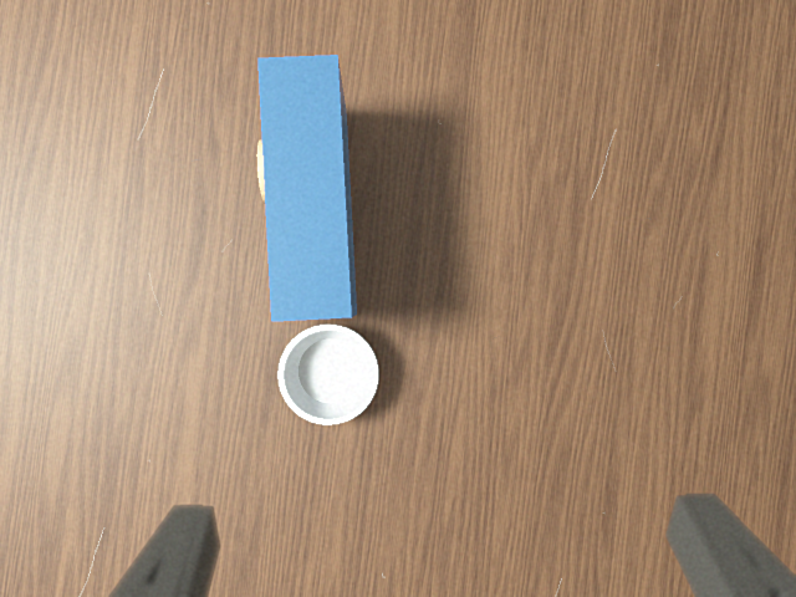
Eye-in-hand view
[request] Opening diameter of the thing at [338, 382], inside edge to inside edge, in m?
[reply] 0.060
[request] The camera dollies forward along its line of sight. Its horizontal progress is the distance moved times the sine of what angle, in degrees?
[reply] 2
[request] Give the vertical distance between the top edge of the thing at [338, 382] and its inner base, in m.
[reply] 0.025
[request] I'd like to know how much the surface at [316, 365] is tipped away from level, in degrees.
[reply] 0
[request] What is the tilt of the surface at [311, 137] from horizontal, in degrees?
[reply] 0
